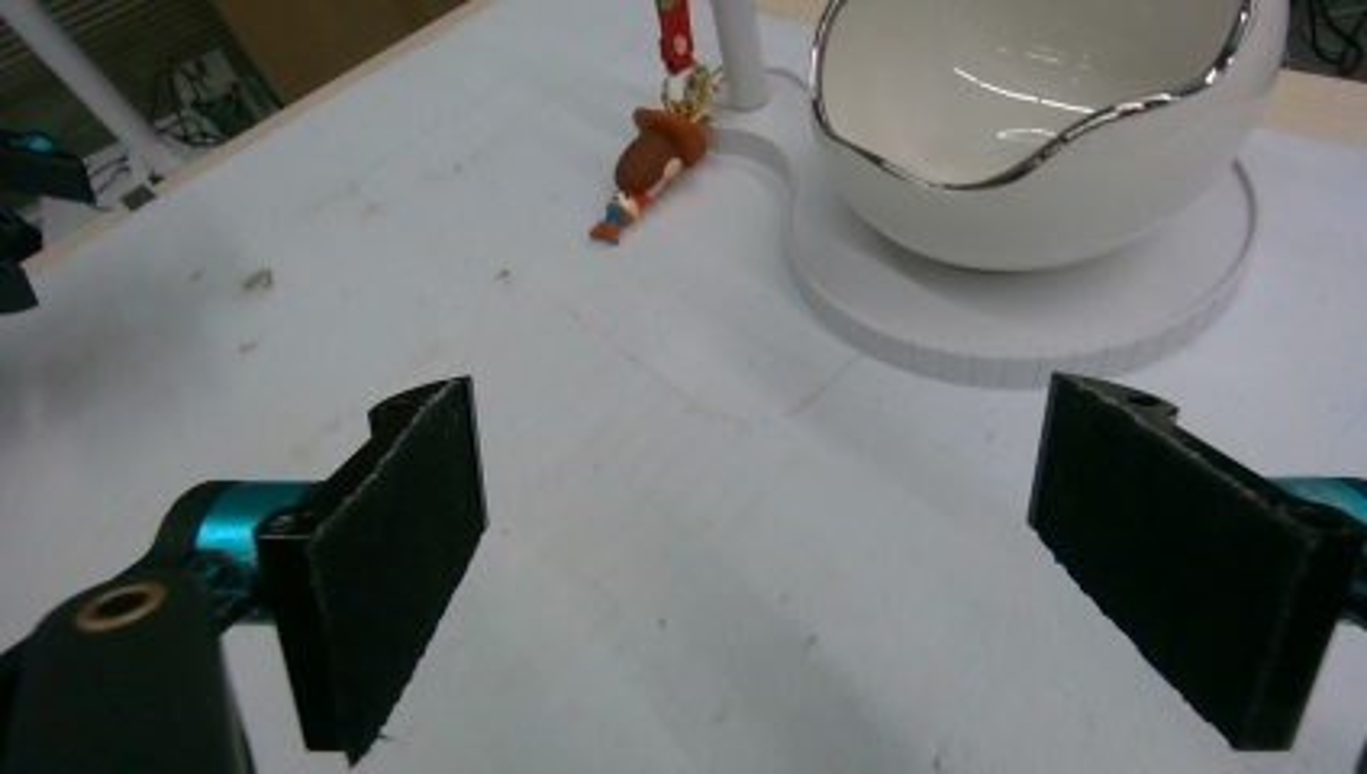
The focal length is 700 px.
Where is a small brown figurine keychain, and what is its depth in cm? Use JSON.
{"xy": [665, 149], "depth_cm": 33.2}
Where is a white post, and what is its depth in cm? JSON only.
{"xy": [53, 46], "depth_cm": 162.4}
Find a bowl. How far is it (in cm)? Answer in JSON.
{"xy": [1033, 120], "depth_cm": 26.6}
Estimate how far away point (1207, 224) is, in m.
0.24
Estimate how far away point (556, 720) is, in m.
0.20
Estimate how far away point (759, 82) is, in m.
0.35
